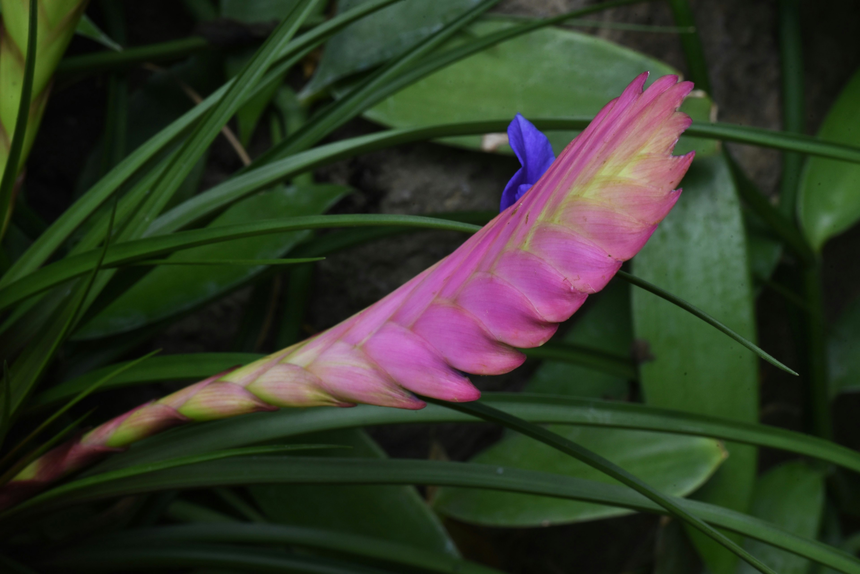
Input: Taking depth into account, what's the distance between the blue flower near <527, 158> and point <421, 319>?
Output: around 65 millimetres
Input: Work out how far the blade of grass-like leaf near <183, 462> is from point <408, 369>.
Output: around 97 millimetres
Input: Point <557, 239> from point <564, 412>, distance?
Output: around 150 millimetres
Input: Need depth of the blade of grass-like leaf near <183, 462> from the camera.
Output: around 237 millimetres
